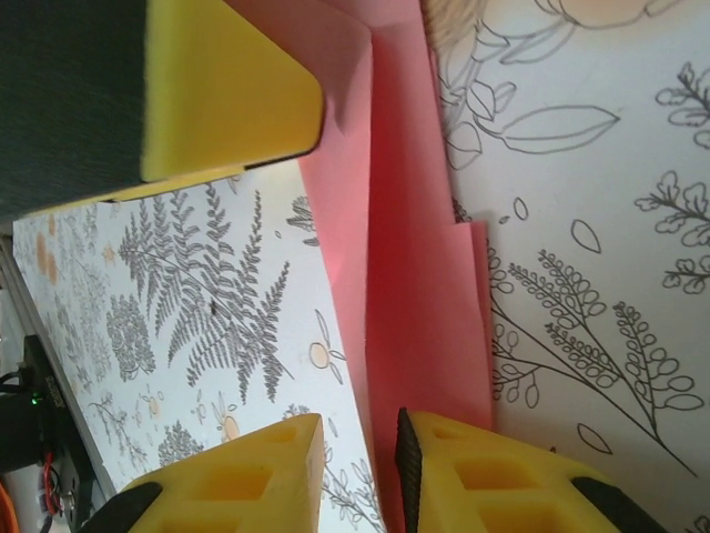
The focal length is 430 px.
**From where this photo was taken, how far away is point (x=317, y=193)? No need to be exact.**
122 mm.

**camera to point (x=231, y=285) distance pls
No need to be exact.**
164 mm.

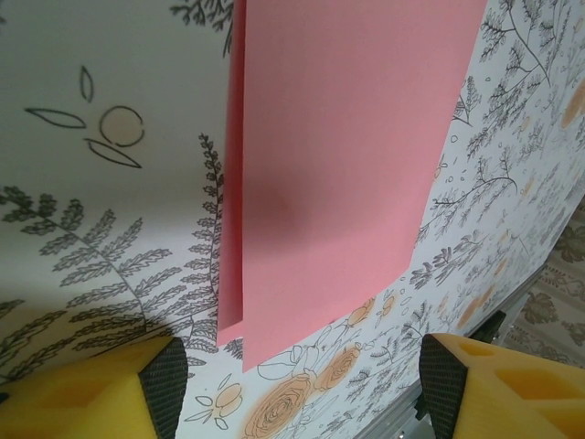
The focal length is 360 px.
**From where this photo was taken, how far away is point (x=550, y=368)? No need to be exact.**
69 mm.

**camera to point (x=220, y=276) distance pls
No need to be exact.**
95 mm.

